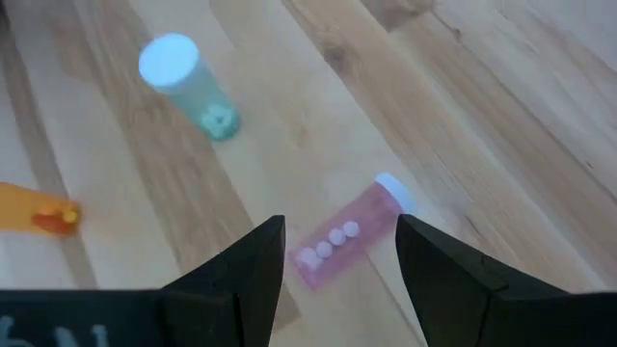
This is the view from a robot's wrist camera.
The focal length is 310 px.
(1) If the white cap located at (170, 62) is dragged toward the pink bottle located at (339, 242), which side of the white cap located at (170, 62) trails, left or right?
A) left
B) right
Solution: A
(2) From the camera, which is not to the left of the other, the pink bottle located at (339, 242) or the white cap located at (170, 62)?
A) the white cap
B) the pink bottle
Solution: B
